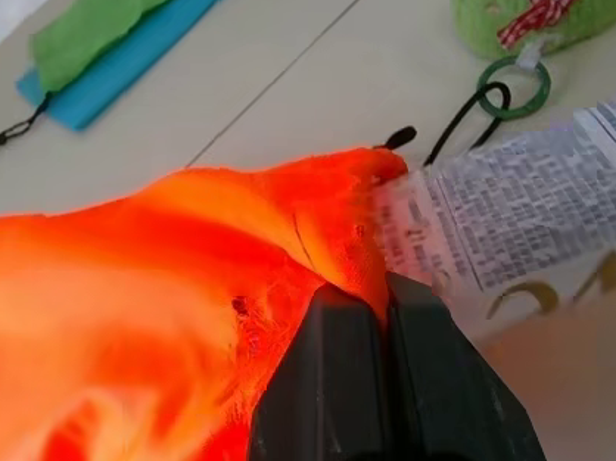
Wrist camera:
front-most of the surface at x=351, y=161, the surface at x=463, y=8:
surface at x=351, y=161
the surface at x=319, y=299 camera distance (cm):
8.4
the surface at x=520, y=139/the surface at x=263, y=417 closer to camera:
surface at x=263, y=417
